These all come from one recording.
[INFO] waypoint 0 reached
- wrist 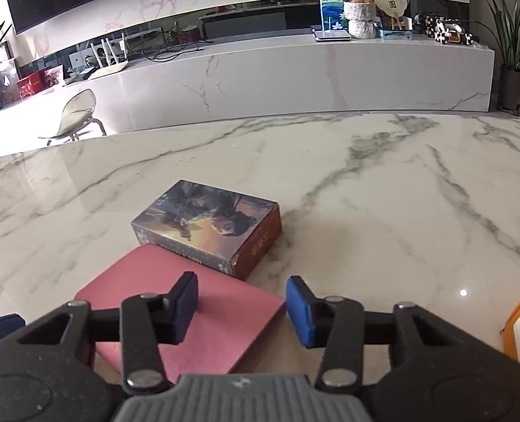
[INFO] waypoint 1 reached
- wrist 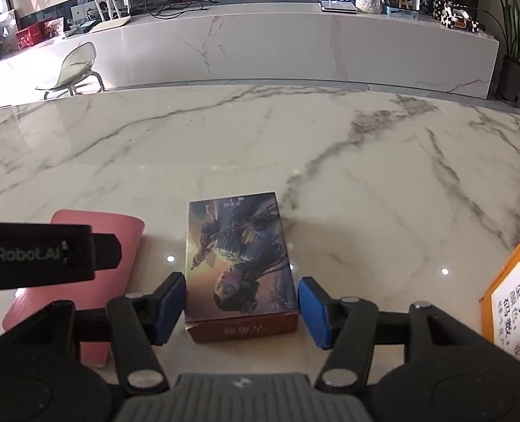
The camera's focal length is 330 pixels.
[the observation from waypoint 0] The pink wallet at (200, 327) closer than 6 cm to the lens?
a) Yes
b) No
b)
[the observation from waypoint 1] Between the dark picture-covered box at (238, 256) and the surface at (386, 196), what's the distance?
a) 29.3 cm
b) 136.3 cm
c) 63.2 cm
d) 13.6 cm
d)
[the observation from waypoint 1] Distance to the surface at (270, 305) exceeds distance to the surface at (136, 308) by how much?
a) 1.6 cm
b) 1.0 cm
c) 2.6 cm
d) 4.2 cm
d)
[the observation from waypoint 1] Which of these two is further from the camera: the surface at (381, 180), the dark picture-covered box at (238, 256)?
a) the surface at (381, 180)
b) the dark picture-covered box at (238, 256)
a)
